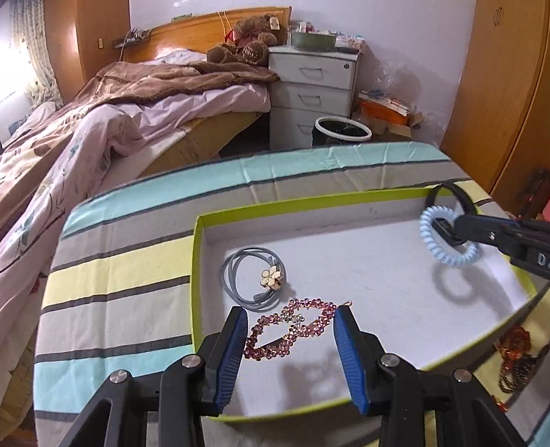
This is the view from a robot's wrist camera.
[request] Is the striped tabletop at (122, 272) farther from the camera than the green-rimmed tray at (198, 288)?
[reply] yep
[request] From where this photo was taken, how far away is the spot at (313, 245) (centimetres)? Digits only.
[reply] 21.3
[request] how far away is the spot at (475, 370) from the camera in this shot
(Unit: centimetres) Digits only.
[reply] 12.2
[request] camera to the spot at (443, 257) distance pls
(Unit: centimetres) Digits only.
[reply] 15.0
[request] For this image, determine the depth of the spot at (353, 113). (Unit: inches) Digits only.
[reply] 47.3
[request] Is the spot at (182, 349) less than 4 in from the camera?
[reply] nope
